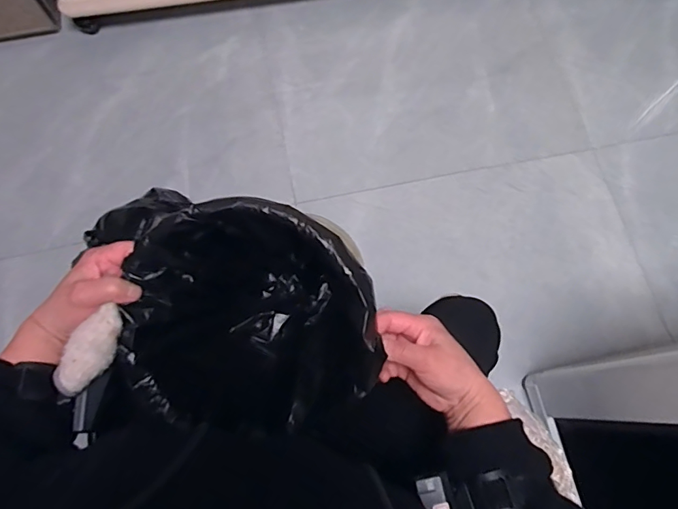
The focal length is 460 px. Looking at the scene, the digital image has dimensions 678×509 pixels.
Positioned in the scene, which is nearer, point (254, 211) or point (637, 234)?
point (254, 211)

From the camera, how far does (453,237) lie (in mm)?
1121

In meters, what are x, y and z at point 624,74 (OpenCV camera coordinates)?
(0.818, -0.515, 1.305)

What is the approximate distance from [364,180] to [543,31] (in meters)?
0.74

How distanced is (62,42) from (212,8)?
0.41 m

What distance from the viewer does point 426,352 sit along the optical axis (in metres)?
0.42

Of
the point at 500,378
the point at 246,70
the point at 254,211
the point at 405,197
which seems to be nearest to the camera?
the point at 254,211

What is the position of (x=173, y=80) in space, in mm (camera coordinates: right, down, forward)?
(-442, -465, 1242)

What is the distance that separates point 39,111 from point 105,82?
0.18 m

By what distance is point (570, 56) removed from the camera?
52.12 inches

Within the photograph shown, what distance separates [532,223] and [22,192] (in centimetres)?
125.6

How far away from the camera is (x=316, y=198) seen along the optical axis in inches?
44.17

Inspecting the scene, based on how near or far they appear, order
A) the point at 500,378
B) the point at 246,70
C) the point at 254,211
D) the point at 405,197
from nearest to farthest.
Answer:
1. the point at 254,211
2. the point at 500,378
3. the point at 405,197
4. the point at 246,70

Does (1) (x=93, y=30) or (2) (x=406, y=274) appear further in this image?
(1) (x=93, y=30)

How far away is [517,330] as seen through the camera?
1.02 metres

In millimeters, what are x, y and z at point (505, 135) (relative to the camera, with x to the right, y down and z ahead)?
(459, -326, 1253)

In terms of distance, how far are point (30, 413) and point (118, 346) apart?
87 millimetres

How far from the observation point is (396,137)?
3.890ft

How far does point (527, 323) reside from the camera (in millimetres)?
1018

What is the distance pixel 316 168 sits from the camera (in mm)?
1163

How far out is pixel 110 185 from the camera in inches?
46.25

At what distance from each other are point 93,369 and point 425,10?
1.27m

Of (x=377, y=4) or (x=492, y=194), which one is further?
(x=377, y=4)
